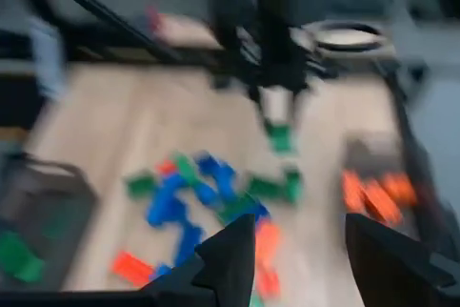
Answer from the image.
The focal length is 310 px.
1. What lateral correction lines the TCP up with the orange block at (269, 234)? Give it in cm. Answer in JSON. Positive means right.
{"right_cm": -1.6}
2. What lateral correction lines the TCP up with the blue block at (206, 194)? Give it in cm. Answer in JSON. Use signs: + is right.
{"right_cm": -12.2}
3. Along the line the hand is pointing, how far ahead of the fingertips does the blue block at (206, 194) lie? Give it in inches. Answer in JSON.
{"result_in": 14.8}
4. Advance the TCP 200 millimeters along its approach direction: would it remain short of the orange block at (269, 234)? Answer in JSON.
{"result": true}
